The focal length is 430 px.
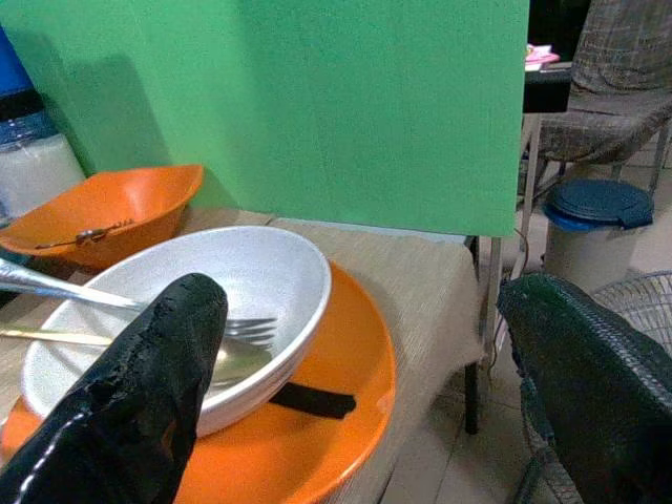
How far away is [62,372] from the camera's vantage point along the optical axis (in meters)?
0.225

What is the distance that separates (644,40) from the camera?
4.066 feet

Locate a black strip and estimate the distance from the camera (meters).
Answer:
(310, 399), 0.243 meters

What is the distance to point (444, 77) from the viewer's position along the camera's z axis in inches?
12.29

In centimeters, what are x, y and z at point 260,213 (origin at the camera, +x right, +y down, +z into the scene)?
(-8.1, -4.1, 47.9)

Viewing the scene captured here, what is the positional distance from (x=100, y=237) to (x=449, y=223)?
0.296 metres

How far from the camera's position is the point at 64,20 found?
1.532ft

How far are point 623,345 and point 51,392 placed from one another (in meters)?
0.236

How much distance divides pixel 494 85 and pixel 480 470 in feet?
2.510

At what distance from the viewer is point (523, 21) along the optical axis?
27.3 centimetres

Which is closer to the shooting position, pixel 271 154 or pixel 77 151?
pixel 271 154

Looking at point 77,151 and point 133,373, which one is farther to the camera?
point 77,151

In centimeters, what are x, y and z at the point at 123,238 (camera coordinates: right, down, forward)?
(-18.3, -1.1, 37.3)

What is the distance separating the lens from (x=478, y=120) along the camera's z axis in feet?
1.043

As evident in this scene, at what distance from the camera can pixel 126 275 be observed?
28.2 centimetres

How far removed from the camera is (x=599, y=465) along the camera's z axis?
6.9 cm

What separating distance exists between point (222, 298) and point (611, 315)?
7.9 centimetres
